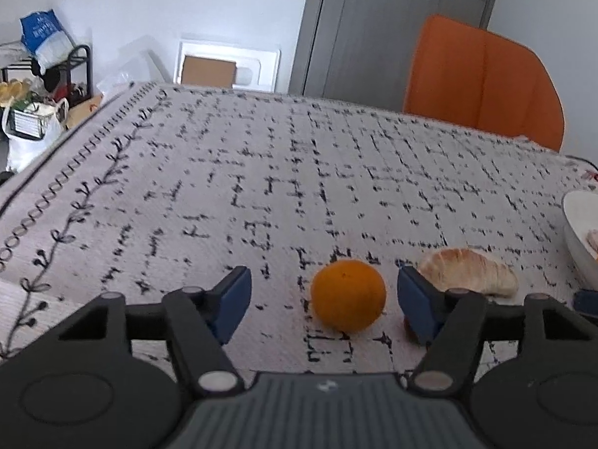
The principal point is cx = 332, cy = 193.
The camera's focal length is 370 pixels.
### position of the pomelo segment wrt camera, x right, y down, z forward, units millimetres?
[90, 58, 217]

